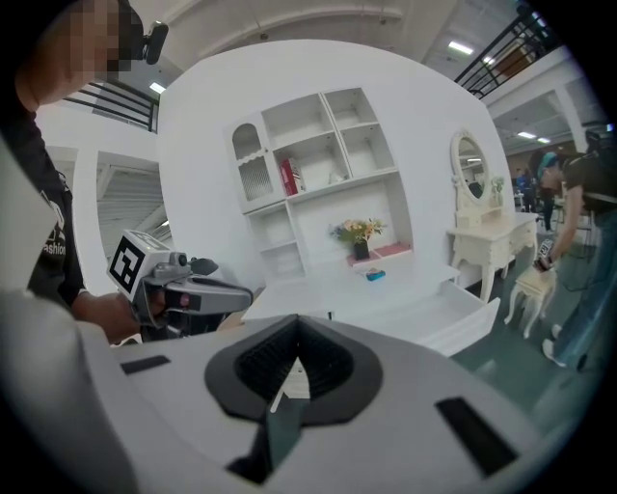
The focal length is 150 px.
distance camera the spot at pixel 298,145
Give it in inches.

Looks like 31 inches.

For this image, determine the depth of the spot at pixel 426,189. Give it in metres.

The spot at pixel 426,189 sits about 0.91 metres away.

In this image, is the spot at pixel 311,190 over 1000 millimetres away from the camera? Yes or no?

no

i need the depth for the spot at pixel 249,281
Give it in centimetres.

I'd say 124 centimetres.

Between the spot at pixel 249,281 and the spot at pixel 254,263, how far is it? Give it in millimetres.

About 178 millimetres apart.

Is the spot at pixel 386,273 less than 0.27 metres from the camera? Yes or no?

no

